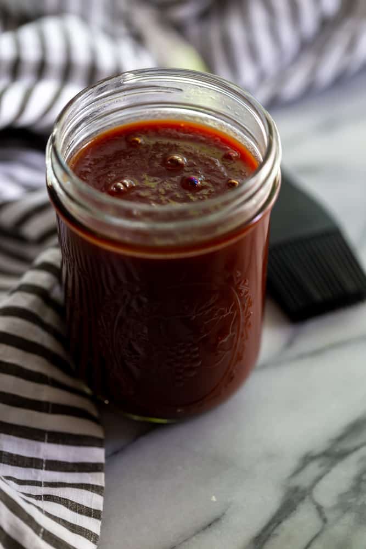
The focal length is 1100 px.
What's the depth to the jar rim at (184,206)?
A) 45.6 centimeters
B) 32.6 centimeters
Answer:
B) 32.6 centimeters
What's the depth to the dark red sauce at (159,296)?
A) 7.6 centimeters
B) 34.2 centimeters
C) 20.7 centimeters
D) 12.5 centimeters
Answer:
B) 34.2 centimeters
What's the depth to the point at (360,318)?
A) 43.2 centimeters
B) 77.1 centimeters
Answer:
A) 43.2 centimeters
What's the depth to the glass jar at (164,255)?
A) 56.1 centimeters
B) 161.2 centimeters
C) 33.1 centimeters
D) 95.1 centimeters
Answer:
C) 33.1 centimeters
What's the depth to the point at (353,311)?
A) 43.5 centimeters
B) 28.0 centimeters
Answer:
A) 43.5 centimeters
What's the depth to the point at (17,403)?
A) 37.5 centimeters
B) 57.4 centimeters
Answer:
A) 37.5 centimeters
